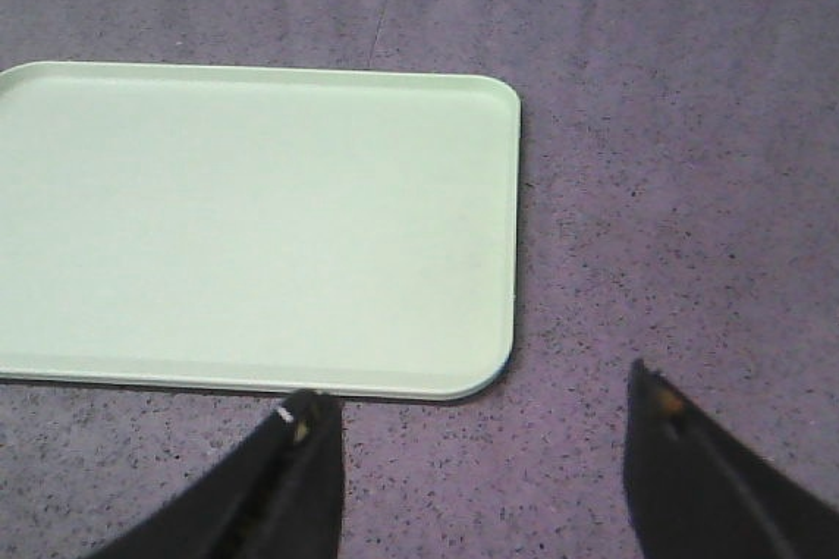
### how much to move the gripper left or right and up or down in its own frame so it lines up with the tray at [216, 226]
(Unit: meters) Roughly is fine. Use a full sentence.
Aligning the claw with the tray at [216, 226] in the end effector's frame takes 0.15 meters to the left and 0.07 meters down.

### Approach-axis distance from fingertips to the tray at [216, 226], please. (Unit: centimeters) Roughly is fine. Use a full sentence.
The approach depth from the fingertips to the tray at [216, 226] is about 29 centimeters.

